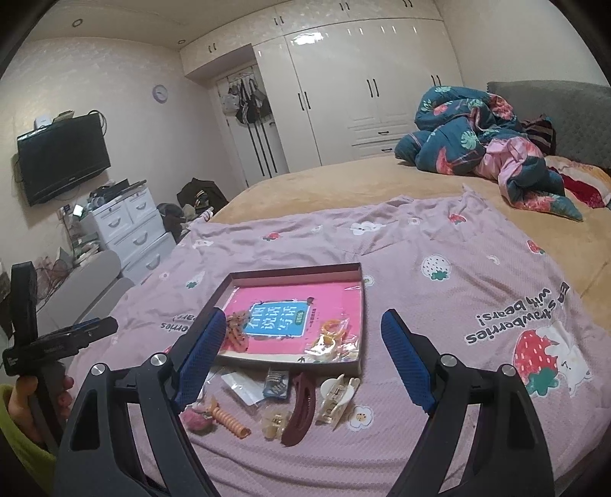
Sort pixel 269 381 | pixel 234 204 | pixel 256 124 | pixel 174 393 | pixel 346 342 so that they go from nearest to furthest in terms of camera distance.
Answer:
pixel 174 393, pixel 269 381, pixel 346 342, pixel 234 204, pixel 256 124

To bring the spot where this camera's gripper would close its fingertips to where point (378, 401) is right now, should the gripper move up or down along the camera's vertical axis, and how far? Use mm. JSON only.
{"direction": "down", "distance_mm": 148}

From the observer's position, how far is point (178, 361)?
7.4 cm

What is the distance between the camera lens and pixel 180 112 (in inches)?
86.10

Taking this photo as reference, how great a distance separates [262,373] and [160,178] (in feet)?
7.640

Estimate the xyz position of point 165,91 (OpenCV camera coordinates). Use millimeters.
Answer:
(-1596, -1842, 1896)

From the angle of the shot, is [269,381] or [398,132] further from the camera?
[398,132]

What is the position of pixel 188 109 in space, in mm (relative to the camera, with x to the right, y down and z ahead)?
(-1466, -1796, 2327)

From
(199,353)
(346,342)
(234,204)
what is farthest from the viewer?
(234,204)

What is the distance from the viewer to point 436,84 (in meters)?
1.857

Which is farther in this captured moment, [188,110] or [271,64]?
[188,110]

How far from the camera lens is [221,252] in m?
0.713

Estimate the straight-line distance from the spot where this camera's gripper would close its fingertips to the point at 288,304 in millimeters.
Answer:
324

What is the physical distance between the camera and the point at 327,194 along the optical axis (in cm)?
105.5

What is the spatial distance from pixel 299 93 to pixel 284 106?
224 mm

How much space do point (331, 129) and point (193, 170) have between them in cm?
168.5

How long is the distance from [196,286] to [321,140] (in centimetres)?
240.6

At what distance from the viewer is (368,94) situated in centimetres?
211.5

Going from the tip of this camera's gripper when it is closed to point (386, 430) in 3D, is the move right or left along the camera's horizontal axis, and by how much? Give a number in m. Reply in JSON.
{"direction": "right", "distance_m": 0.093}

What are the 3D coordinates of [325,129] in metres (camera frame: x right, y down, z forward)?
(0.255, -1.380, 2.415)

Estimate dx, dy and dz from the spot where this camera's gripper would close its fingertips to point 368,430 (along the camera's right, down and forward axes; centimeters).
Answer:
(7.3, 16.9, 7.3)

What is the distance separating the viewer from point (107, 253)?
1.003 meters

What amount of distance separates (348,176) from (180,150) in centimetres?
205.6

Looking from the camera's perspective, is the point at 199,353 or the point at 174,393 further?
the point at 199,353

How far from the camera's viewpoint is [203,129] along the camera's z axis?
2.661 metres

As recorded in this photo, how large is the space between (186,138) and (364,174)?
2252 millimetres

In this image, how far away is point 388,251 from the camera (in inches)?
19.83
